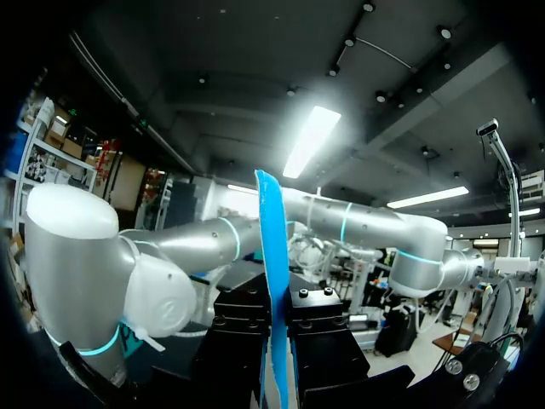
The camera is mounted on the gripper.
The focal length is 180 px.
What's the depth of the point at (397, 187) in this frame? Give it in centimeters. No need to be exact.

About 324 centimeters.

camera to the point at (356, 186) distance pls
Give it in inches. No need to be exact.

About 150 inches.

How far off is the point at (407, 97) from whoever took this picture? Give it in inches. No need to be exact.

About 49 inches.

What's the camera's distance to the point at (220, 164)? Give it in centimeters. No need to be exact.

About 431 centimeters.

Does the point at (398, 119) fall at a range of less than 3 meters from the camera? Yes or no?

Yes.

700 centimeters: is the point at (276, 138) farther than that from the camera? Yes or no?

No.

